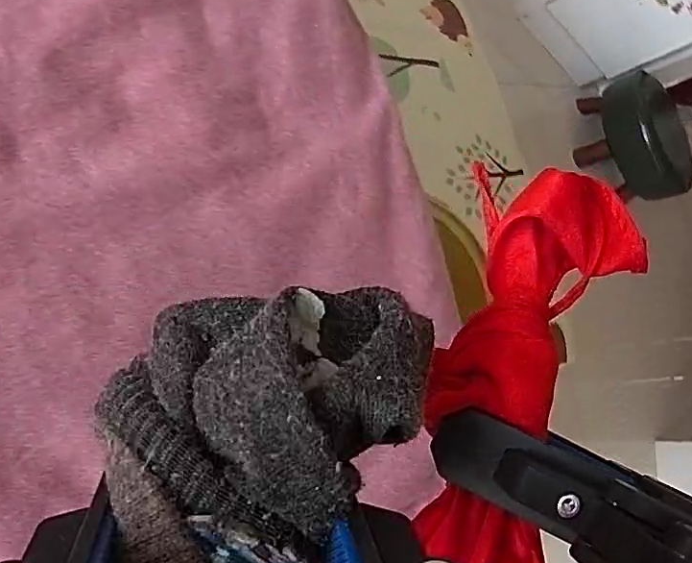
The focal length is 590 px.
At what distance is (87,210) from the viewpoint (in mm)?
236

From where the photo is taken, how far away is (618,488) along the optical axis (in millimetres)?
113

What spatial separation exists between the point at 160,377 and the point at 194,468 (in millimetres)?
18

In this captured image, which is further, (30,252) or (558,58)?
(558,58)

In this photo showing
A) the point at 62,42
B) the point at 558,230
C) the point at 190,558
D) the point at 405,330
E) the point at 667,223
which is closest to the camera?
the point at 190,558

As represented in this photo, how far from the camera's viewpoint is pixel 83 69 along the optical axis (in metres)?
0.247

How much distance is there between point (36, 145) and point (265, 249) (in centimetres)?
11.8

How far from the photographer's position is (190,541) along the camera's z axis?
0.284 feet

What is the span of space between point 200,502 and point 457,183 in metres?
1.120

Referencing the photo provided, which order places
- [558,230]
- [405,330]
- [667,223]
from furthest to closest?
[667,223] > [558,230] > [405,330]

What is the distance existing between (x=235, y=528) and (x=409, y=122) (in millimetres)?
1086

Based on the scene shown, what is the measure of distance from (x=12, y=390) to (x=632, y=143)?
1475mm

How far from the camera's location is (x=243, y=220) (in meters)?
0.277

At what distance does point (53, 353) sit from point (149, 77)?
0.142 meters

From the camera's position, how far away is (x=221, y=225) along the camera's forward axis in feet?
0.889

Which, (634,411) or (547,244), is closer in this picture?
(547,244)

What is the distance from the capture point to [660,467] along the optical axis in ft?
5.072

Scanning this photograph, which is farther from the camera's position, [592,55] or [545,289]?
[592,55]

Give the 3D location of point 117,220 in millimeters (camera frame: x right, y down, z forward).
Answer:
(-98, -28, 243)

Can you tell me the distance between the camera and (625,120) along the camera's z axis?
134.1cm

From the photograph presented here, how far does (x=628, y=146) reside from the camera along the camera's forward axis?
4.424 feet

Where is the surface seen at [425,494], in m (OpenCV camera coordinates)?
(0.048, 0.117, 0.315)

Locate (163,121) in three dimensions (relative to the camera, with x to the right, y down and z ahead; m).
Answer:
(-0.084, -0.078, 0.266)
